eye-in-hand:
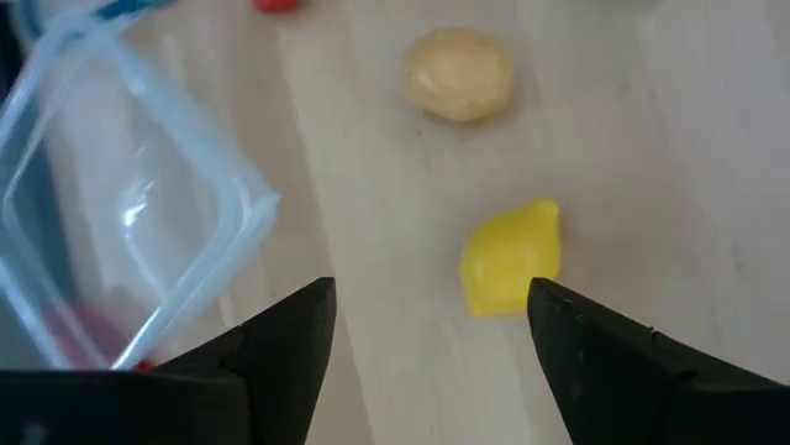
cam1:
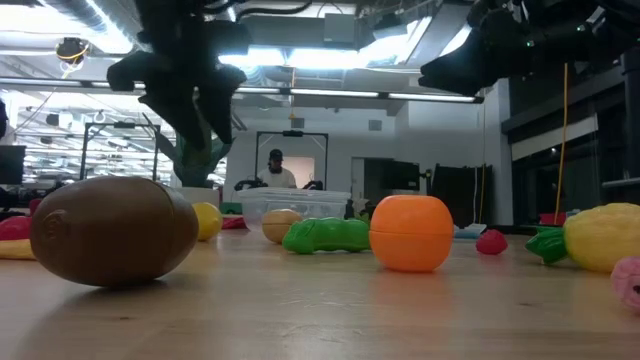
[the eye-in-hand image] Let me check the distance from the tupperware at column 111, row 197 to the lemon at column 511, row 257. ~11.9 in
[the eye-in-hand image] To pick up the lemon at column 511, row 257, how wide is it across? ~1.7 in
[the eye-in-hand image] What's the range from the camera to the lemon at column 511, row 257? ~6.8 in
